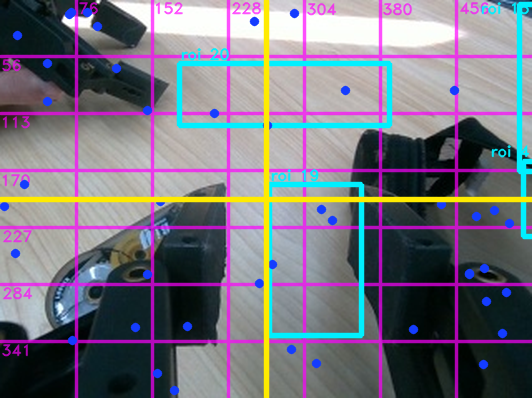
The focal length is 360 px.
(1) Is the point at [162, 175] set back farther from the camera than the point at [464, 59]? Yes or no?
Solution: No
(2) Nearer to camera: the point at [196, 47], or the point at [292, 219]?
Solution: The point at [292, 219]
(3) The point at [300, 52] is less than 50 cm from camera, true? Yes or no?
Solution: Yes
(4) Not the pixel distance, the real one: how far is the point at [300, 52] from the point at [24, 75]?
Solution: 21.2 cm
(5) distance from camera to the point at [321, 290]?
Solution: 19.4 cm
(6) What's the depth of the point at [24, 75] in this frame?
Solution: 21.9 cm
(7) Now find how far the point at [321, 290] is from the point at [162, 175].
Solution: 12.5 cm
